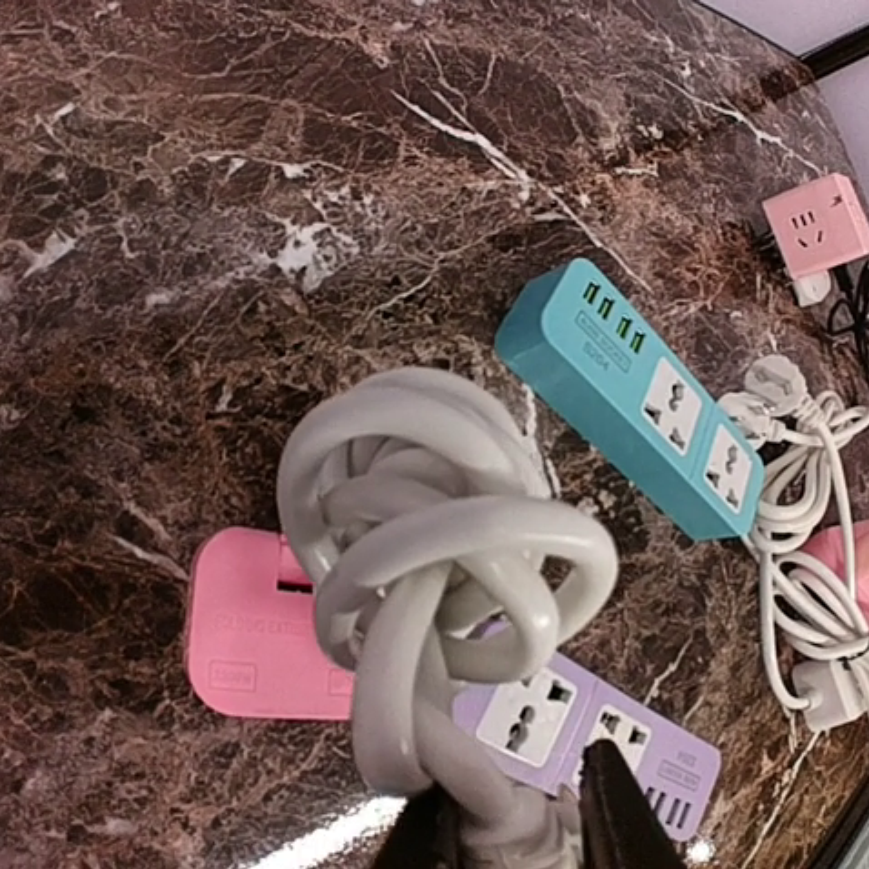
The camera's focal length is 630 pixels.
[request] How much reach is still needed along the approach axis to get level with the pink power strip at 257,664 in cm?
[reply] Approx. 6.1 centimeters
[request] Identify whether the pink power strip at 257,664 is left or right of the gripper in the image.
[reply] Left
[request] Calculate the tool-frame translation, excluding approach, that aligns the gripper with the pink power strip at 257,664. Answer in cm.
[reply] 8.0 centimeters left, 4.1 centimeters down
